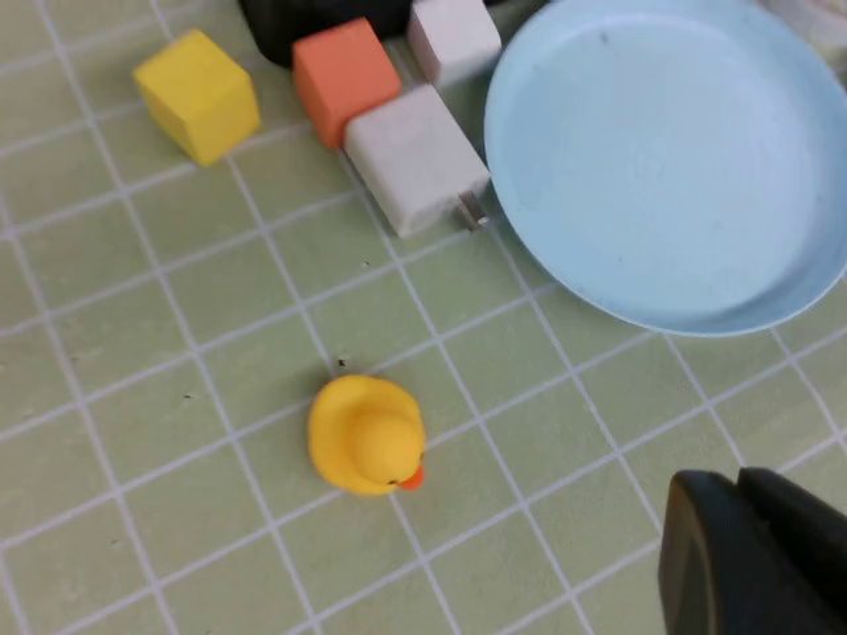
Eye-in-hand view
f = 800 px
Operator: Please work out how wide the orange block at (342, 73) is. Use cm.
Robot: About 4 cm across.
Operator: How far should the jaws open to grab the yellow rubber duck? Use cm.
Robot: I'd estimate 5 cm.
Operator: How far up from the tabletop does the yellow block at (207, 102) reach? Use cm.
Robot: Its top is 4 cm up.
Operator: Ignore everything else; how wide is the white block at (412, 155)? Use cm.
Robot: Around 5 cm across.
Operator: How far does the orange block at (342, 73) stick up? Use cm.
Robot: I'd say 3 cm.
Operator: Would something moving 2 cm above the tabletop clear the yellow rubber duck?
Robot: No.
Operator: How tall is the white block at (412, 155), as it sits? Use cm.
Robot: It stands 3 cm high.
